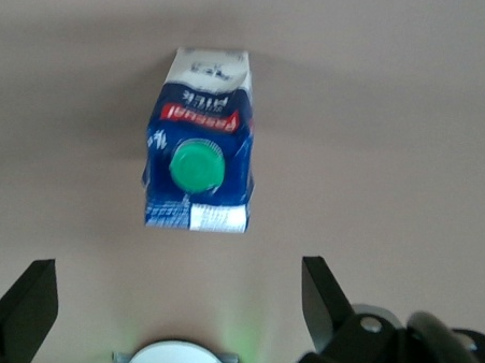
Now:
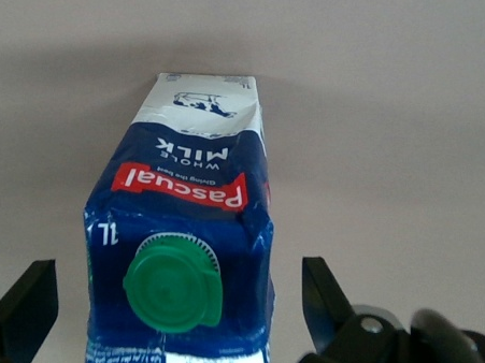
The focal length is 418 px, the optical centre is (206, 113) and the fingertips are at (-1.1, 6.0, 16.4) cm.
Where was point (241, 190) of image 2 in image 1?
[235, 120]
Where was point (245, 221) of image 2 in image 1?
[236, 135]
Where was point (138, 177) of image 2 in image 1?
[174, 112]
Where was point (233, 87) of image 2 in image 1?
[232, 59]
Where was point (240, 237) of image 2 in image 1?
[233, 143]
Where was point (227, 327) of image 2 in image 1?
[225, 190]
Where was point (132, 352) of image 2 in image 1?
[173, 205]
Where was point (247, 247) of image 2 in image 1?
[237, 148]
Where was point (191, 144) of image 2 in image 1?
[205, 95]
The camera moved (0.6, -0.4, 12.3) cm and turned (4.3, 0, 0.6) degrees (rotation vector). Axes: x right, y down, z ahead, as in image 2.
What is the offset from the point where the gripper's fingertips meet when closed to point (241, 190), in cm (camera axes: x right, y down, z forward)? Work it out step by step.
Match in image 1: (235, 120)
Lens distortion: small
With the camera's turn undone = (235, 120) rotated by (-4.3, 0, -0.6) degrees = (235, 151)
Parallax in y = 151 - 190 = -39 px
Pixels from centre = 151 - 113 = 38 px
Depth = (focal length · move down - pixels from centre · move ahead) / parallax = (418 · (-0.4) - 38 · 12.3) / (-39) = (-167.2 - 467.4) / (-39) = -634.6 / (-39) = 16.3 cm
Right of the camera = (x - centre x) · depth / focal length = (241 - 206) · 16.3 / 418 = 1.4 cm
Down from the camera = (y - centre y) · depth / focal length = (190 - 113) · 16.3 / 418 = 3.0 cm
From the fingertips = (right, down, depth) - fingertips = (1.4, 3.0, 16.3) - (-1.1, 6.0, 16.4) = (2.5, -3.0, -0.1) cm
Between the fingers? no
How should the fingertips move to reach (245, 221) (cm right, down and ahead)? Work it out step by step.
Match in image 1: (236, 135)
Lens distortion: small
With the camera's turn undone = (236, 135) rotated by (-4.3, 0, -0.6) degrees = (237, 166)
Parallax in y = 166 - 221 = -55 px
Pixels from centre = 166 - 113 = 53 px
Depth = (focal length · move down - pixels from centre · move ahead) / parallax = (418 · (-0.4) - 53 · 12.3) / (-55) = (-167.2 - 651.9) / (-55) = -819.1 / (-55) = 14.9 cm
Right of the camera = (x - centre x) · depth / focal length = (245 - 206) · 14.9 / 418 = 1.4 cm
Down from the camera = (y - centre y) · depth / focal length = (221 - 113) · 14.9 / 418 = 3.8 cm
From the fingertips = (right, down, depth) - fingertips = (1.4, 3.8, 14.9) - (-1.1, 6.0, 16.4) = (2.5, -2.2, -1.5) cm
Between the fingers? no
